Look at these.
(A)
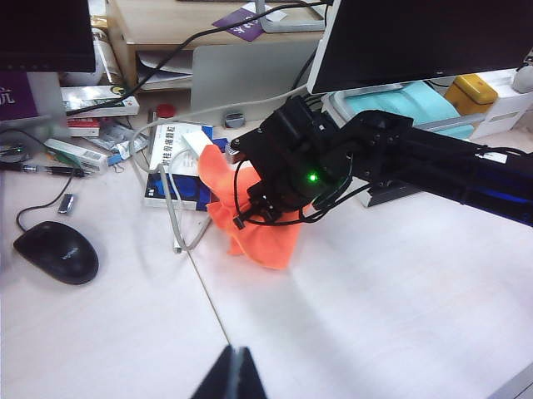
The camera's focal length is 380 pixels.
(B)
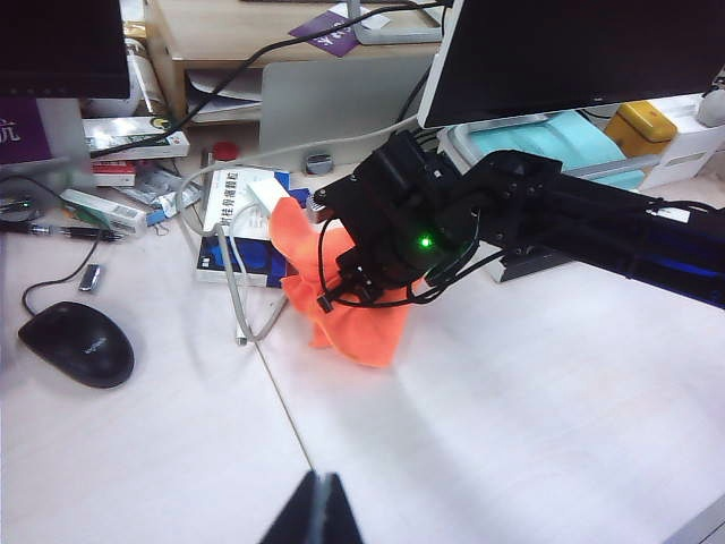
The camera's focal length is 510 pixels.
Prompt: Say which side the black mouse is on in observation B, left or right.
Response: Left.

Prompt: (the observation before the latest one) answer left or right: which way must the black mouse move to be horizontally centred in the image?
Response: Right.

